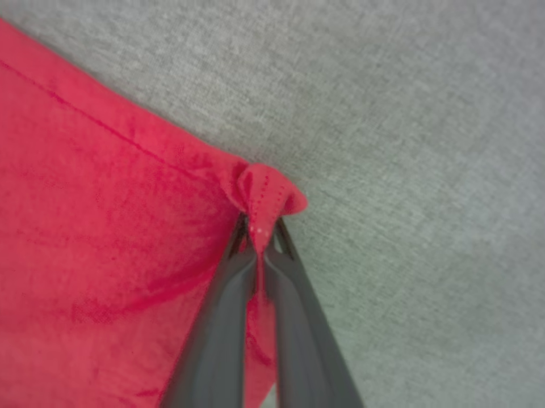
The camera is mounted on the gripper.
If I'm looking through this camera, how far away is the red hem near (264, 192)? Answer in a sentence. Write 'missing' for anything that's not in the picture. The depth of the red hem near (264, 192) is 8.5 cm.
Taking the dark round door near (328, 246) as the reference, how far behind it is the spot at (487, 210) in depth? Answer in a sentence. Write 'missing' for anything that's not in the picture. missing
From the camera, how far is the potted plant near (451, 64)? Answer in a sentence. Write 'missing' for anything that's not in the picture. missing
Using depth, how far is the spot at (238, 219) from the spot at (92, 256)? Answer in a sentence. Measured point to point, the spot at (238, 219) and the spot at (92, 256) are 5.2 cm apart.
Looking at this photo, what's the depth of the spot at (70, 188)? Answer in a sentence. Looking through the camera, the spot at (70, 188) is about 8.5 cm away.
